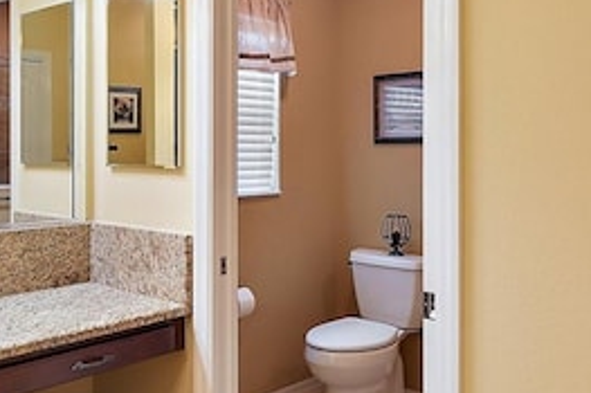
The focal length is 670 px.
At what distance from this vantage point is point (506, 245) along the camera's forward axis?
1619 millimetres

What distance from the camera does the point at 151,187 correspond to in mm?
2321

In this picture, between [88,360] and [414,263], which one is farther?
[414,263]

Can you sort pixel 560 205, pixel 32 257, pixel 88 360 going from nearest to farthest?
pixel 560 205, pixel 88 360, pixel 32 257

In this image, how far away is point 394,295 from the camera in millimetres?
3350

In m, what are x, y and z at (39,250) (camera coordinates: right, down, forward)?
(-0.94, 0.20, 2.34)

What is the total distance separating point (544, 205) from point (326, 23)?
2371 mm

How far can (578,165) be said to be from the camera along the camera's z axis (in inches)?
59.7

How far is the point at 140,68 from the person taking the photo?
7.59 ft

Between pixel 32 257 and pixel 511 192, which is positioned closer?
pixel 511 192

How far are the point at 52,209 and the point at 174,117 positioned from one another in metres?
0.65

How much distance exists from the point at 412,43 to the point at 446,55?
1923 millimetres

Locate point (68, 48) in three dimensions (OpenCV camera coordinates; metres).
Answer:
(-0.88, -0.58, 2.46)

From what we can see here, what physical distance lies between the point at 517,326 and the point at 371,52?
7.52 ft

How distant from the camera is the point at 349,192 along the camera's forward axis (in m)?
3.80

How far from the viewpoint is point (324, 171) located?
147 inches

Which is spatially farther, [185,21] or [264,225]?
[264,225]

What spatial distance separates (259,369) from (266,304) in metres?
0.33

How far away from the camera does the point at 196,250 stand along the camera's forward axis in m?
2.18

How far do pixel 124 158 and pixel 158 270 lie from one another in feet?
1.44

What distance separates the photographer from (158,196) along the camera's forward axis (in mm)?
2302

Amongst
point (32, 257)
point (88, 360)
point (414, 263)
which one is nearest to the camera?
point (88, 360)

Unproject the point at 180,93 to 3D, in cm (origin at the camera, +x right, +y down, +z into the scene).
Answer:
(-39, -35, 219)
